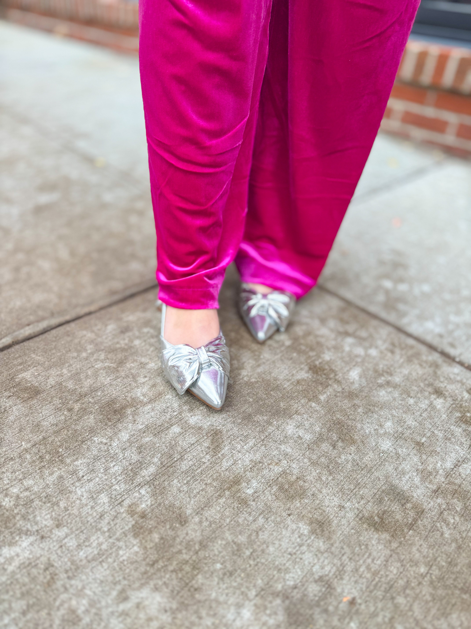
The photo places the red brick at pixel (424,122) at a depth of 2.54 m.
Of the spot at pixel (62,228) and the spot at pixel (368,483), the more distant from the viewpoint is the spot at pixel (62,228).
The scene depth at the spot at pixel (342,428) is 1.39 m.
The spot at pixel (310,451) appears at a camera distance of 1.35 m.
